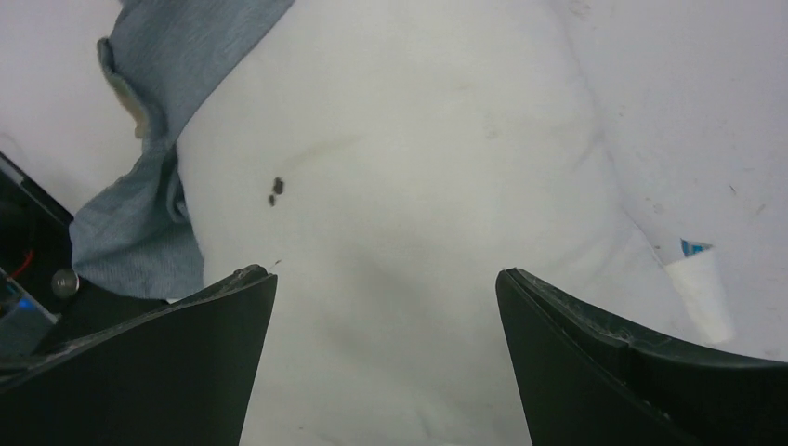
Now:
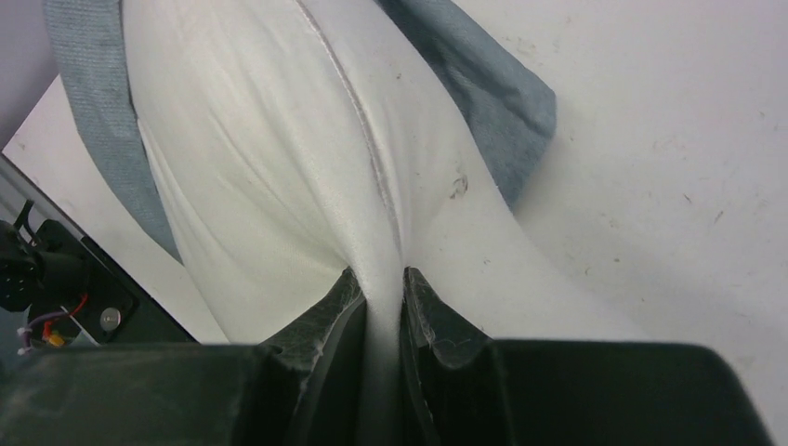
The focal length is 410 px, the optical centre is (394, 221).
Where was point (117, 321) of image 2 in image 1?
[75, 286]
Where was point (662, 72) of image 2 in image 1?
[718, 51]
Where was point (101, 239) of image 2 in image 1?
[48, 184]
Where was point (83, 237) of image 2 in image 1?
[23, 181]
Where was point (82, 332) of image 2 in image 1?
[25, 297]
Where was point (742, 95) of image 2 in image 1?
out of view
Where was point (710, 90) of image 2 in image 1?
[764, 77]
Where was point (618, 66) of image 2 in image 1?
[674, 40]
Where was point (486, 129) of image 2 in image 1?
hidden
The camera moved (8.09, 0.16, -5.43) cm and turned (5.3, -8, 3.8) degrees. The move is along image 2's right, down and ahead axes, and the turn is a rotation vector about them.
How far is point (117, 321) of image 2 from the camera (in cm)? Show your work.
In image 1: (75, 286)
Lens distortion: small
Corrected for the turn = (75, 286) rotated by (-5.3, 8, -3.8) degrees = (159, 336)
Parallax in x = 159 − 117 = 42 px
Pixels from centre = 159 − 394 = -235 px
Depth = (focal length × move right − pixels from centre × move ahead) ÷ parallax = (410 × 8.09 − (-235) × (-5.43)) ÷ 42 = (3316.9 − 1276.05) ÷ 42 = 2040.85 ÷ 42 = 48.6 cm
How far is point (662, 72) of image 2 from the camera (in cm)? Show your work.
In image 1: (718, 51)
Lens distortion: small
Corrected for the turn = (718, 51) rotated by (-5.3, 8, -3.8) degrees = (795, 51)
Parallax in x = 795 − 662 = 133 px
Pixels from centre = 795 − 394 = 401 px
Depth = (focal length × move right − pixels from centre × move ahead) ÷ parallax = (410 × 8.09 − 401 × (-5.43)) ÷ 133 = (3316.9 − (-2177.43)) ÷ 133 = 5494.33 ÷ 133 = 41.3 cm
